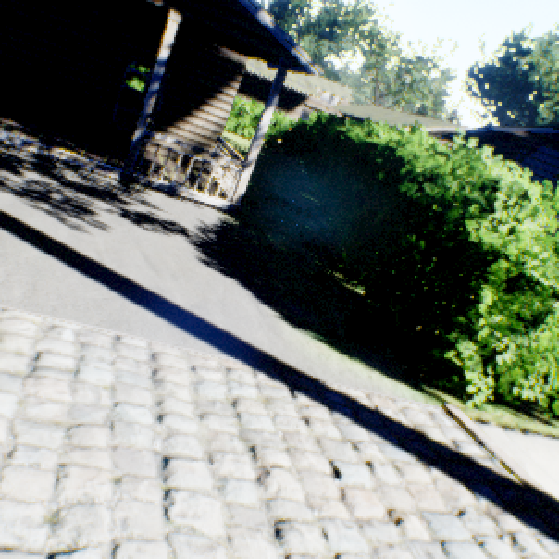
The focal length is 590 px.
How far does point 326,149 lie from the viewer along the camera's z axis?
2381cm

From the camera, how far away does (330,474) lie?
479cm

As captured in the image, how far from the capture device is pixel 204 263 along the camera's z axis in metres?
9.17

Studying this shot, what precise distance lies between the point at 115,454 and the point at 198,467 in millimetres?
598

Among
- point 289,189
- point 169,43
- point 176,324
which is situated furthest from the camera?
point 289,189

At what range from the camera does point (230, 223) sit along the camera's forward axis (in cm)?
1265

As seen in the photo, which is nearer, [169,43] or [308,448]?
[308,448]

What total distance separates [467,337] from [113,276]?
4346 mm

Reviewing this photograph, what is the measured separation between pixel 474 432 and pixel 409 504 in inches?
84.2

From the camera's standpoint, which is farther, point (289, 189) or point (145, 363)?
point (289, 189)

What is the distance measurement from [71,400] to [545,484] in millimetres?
4663

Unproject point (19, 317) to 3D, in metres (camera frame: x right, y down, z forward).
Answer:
(-2.40, 0.34, 5.40)

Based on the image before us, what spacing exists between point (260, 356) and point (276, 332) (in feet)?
3.07

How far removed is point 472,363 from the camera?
286 inches

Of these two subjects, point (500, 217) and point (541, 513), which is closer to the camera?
point (541, 513)

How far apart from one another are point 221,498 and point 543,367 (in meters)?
5.10

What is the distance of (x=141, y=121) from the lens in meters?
12.4

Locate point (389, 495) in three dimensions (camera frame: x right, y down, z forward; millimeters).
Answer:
(881, 1733, 4857)

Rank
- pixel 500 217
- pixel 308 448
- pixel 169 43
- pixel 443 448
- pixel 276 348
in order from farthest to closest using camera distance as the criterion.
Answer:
pixel 169 43, pixel 500 217, pixel 276 348, pixel 443 448, pixel 308 448

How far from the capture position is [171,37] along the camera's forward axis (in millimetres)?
11960

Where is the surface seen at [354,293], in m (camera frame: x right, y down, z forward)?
(1.35, 0.24, 10.89)

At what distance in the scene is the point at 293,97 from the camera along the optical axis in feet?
161

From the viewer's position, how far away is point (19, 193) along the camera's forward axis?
29.6 ft
